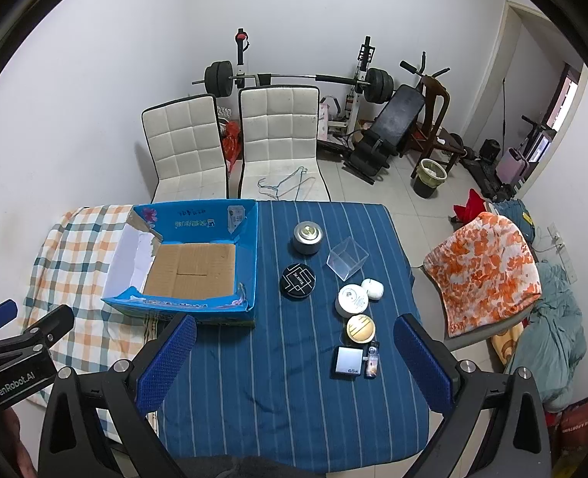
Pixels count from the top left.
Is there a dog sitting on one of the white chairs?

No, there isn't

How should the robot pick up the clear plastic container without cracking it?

Gently, with a light grip

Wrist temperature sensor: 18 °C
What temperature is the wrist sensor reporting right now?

18 °C

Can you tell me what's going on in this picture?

A gripper hovers over a table with a blue striped cloth, an open cardboard box and several small containers, with white chairs and gym equipment behind it.

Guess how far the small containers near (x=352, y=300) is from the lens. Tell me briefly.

I'd estimate 46.8 centimeters.

